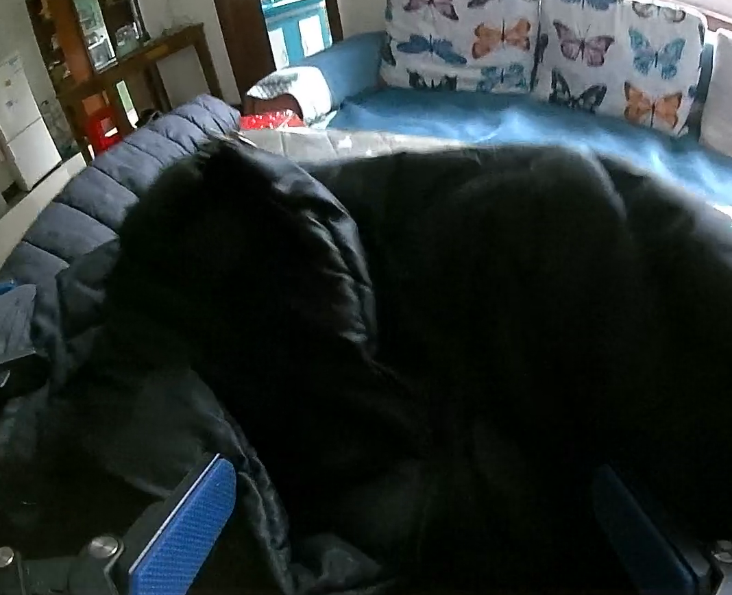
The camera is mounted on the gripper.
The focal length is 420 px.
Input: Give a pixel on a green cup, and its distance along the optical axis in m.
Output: I can't find the green cup in this picture.
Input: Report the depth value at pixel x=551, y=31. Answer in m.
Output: It's about 1.029 m away.
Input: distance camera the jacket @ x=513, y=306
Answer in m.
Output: Maybe 0.089 m.
